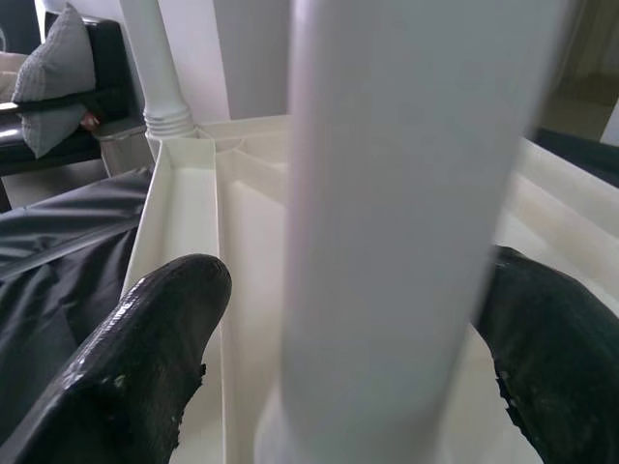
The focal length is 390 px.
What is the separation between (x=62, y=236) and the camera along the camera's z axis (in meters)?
0.314

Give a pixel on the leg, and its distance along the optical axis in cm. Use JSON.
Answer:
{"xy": [388, 243], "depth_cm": 6.7}

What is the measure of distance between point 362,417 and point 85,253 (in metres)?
0.281

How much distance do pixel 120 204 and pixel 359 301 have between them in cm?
33.3

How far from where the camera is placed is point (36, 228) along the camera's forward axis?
12.84 inches

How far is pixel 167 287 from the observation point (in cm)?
7.6

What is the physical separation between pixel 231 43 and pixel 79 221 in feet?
2.233

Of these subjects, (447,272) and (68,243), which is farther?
(68,243)

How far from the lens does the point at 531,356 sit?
0.072m

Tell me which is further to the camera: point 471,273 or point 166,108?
point 166,108

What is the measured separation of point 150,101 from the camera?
1.248 ft

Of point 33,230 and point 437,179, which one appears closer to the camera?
point 437,179

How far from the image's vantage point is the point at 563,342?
6.7cm

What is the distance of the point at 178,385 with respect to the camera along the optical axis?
0.230 ft

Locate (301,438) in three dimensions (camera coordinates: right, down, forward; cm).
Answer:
(-0.2, 4.9, 8.8)

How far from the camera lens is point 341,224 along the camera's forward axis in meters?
0.070

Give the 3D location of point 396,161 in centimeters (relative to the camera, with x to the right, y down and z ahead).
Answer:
(1.4, -1.0, 6.3)
